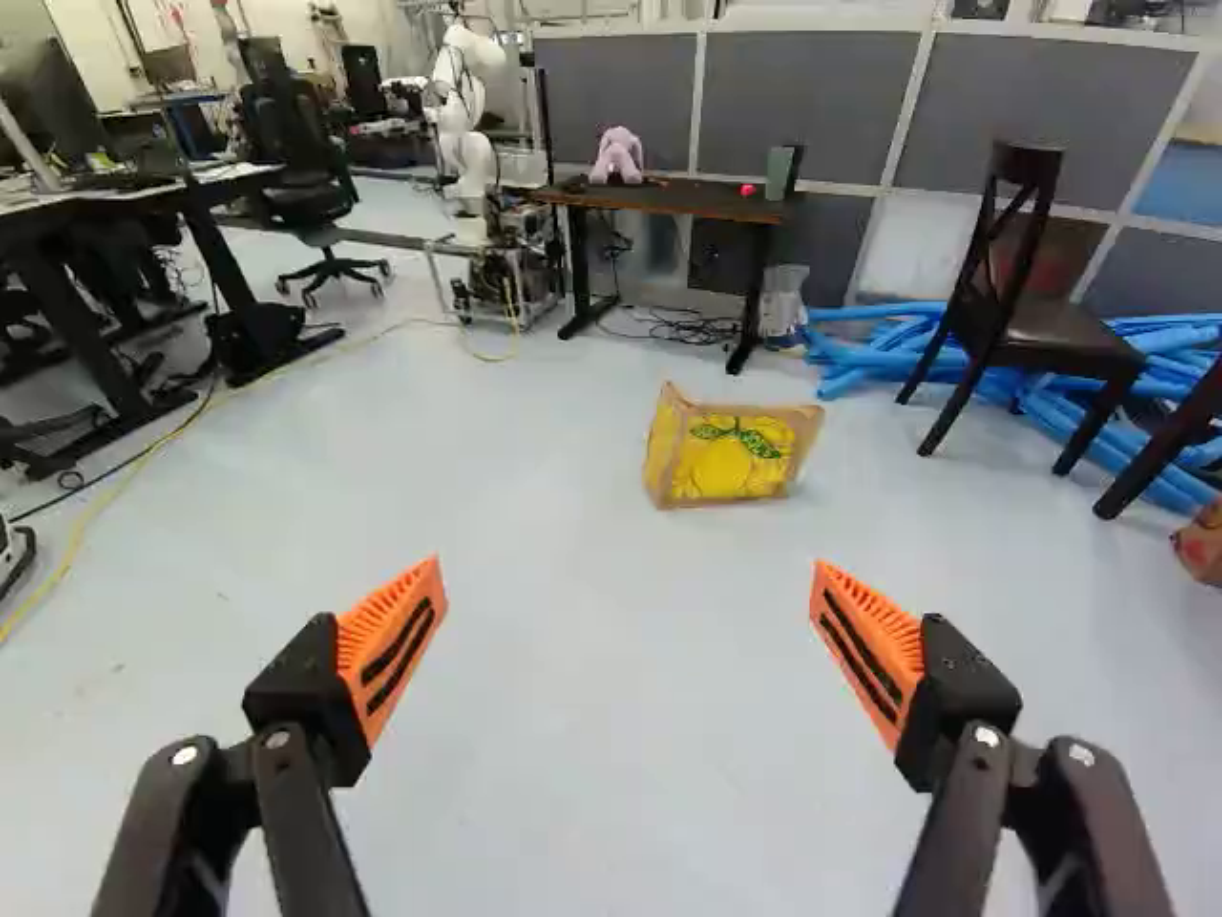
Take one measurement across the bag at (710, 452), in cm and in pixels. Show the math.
Physical size ≈ 46.4 cm
Opposite edges: (647, 443), (802, 466)
Size in pixels = √((802 − 647)² + (466 − 443)²) = 157 px
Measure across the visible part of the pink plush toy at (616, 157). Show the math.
Physical size ≈ 22.0 cm
Opposite edges: (616, 127), (616, 180)
Size in pixels = 180 − 127 = 53 px
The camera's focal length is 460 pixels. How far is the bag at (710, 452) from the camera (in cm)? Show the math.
Depth = focal length × physical size / size in pixels = 460 × 46.4 / 157 = 135.9 cm
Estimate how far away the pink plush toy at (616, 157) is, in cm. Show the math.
Depth = focal length × physical size / size in pixels = 460 × 22.0 / 53 = 190.9 cm
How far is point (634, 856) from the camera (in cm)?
76.0
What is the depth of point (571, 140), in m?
2.152
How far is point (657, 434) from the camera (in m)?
1.347
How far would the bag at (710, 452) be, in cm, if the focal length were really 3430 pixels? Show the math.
Depth = focal length × physical size / size in pixels = 3430 × 46.4 / 157 = 1013.7 cm
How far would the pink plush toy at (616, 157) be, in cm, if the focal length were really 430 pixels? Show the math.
Depth = focal length × physical size / size in pixels = 430 × 22.0 / 53 = 178.5 cm
